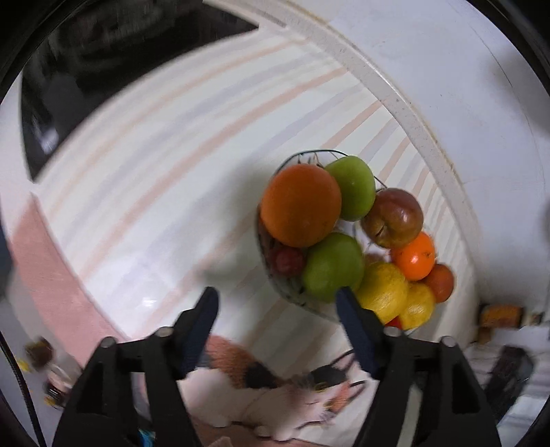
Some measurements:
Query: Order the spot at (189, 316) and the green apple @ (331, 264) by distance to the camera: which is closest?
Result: The spot at (189, 316) is nearer.
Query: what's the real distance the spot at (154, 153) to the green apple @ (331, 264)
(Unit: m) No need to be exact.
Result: roughly 0.19 m
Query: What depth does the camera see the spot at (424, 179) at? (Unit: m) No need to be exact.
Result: Estimated at 0.29 m.
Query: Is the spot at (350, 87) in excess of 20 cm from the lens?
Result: yep
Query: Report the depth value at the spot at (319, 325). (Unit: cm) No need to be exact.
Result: About 21 cm from the camera.
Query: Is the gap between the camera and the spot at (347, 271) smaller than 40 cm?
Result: yep
